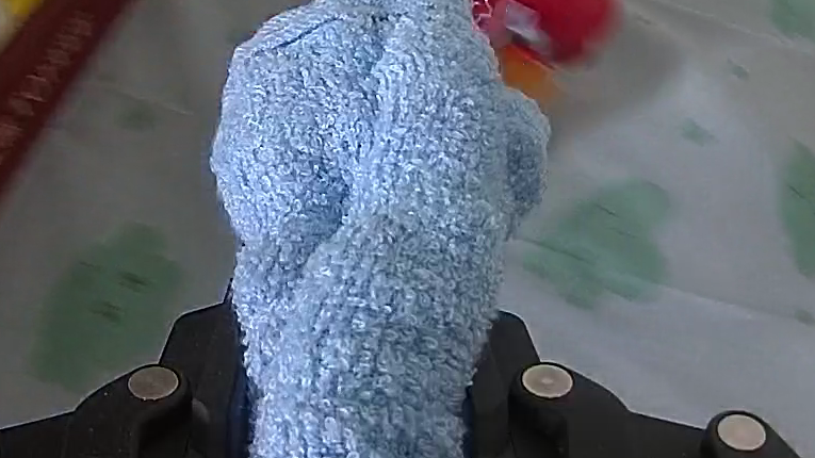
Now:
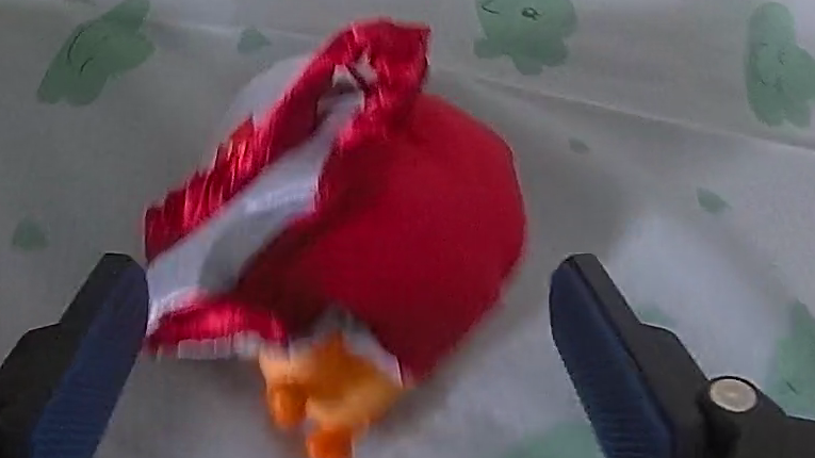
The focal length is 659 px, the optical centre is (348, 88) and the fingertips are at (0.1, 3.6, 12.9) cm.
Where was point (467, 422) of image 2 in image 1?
[565, 170]
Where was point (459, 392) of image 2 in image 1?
[560, 152]
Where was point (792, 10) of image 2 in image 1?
out of view
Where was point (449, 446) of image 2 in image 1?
[554, 183]
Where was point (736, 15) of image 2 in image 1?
out of view
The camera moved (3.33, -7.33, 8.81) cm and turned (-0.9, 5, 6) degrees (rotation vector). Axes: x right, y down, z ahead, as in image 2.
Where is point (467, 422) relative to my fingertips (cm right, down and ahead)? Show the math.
In image 1: (565, 170)
Lens distortion: too large to triangulate
Depth ≈ 16.5 cm
Right of the camera ≈ 3.3 cm
Down from the camera ≈ 9.3 cm
Offset = (right, down, depth) − fingertips = (3.3, 9.3, 16.5) − (0.1, 3.6, 12.9) = (3.2, 5.7, 3.6) cm
Between the fingers? no
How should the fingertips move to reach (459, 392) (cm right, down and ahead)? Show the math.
In image 1: (560, 152)
Lens distortion: too large to triangulate
Depth ≈ 17.2 cm
Right of the camera ≈ 3.2 cm
Down from the camera ≈ 8.7 cm
Offset = (right, down, depth) − fingertips = (3.2, 8.7, 17.2) − (0.1, 3.6, 12.9) = (3.1, 5.1, 4.3) cm
Between the fingers? no
